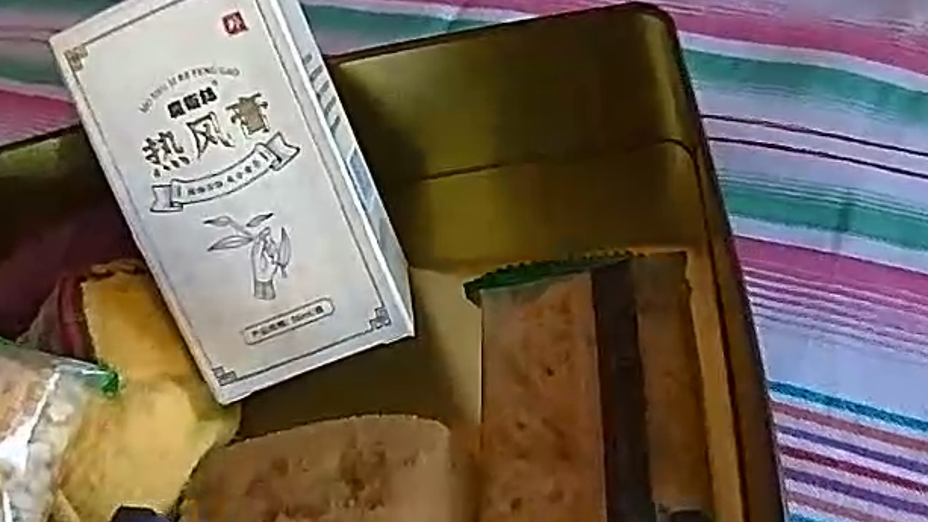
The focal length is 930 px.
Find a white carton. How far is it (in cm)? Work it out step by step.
Pixel: (206, 103)
Endpoints: (130, 225), (350, 132)
Size in pixels = sqrt((350 - 130)^2 + (225 - 132)^2) = 239 px
Physical size ≈ 5.4 cm
Distance from the camera = focal length * physical size / size in pixels = 930 * 5.4 / 239 = 21.0 cm
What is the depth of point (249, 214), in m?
0.205
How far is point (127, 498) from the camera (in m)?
0.207
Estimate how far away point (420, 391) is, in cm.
23.1
